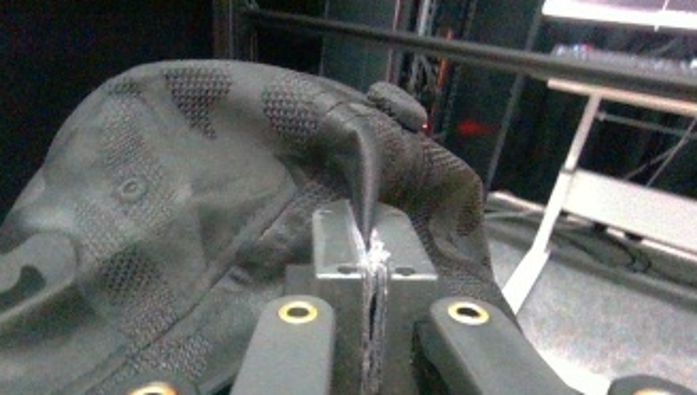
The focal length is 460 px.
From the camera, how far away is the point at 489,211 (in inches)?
81.76

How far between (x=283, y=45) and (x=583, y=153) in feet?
3.836

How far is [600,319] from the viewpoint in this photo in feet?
5.057

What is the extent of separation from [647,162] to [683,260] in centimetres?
49.0

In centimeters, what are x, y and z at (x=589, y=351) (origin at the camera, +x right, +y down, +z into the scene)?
(70.9, 45.6, 140.0)

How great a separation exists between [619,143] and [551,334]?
770 millimetres

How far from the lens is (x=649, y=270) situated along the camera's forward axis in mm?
1833

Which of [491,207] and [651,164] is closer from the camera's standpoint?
[651,164]

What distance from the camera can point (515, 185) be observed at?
2135 millimetres

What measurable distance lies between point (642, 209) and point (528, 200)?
0.609m

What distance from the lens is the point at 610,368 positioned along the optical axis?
134.7 centimetres

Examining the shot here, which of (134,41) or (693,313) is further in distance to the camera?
(693,313)

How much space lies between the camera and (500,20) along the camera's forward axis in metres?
1.828

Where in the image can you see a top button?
[396, 105]

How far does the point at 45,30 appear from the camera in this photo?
103.5 cm

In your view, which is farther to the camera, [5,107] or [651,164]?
[651,164]

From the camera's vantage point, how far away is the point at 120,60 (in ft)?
4.023

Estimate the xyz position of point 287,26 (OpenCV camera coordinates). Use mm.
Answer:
(-171, -475, 1299)
